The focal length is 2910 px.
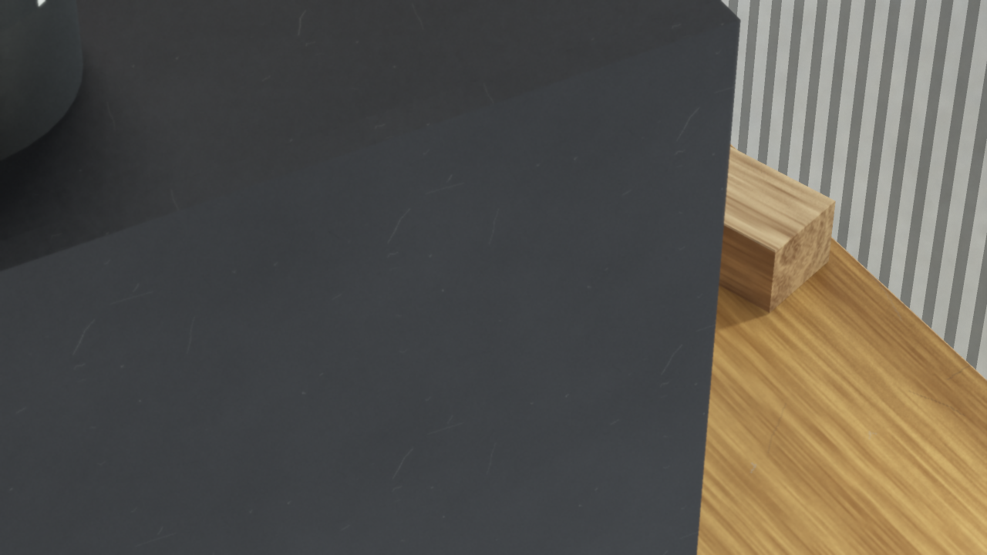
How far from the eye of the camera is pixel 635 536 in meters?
0.94

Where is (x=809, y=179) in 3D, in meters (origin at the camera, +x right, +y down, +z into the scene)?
(0.207, -0.064, 1.909)

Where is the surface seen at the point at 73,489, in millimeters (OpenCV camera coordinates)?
(-115, 58, 795)

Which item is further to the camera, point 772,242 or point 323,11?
point 772,242

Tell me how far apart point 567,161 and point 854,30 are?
1011 mm

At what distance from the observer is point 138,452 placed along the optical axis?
799 mm

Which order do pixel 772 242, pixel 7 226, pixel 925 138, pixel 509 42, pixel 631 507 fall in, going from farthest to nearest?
pixel 925 138, pixel 772 242, pixel 631 507, pixel 509 42, pixel 7 226

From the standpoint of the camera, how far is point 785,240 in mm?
1178

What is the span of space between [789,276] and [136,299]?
18.97 inches

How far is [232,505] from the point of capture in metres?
0.83

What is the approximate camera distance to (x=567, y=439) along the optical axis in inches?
35.06

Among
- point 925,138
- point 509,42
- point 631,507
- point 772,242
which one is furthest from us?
point 925,138

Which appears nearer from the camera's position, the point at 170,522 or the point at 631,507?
the point at 170,522

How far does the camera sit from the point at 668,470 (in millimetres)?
926

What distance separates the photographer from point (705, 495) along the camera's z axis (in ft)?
3.67

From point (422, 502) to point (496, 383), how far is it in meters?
0.05

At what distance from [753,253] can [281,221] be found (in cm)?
44.1

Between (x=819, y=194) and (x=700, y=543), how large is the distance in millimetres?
175

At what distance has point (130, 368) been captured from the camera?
77.8 cm

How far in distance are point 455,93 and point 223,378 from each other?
0.331ft

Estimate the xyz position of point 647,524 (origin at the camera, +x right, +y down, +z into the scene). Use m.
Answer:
(0.050, 0.080, 0.938)

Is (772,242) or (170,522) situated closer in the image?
(170,522)

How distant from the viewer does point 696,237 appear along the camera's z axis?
33.96 inches
